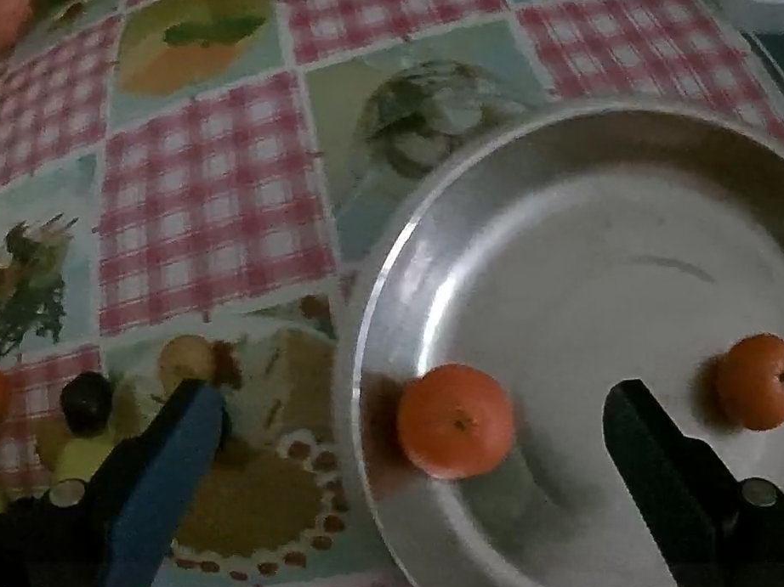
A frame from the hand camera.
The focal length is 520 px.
Can you estimate how wide the orange located at <455, 420> actually is? Reply in plain English.
The orange located at <455, 420> has a width of 39 mm.
The orange located at <455, 420> or the round metal plate: which one is nearer the camera? Reply in plain English.
Of the orange located at <455, 420> and the round metal plate, the shallower in depth is the orange.
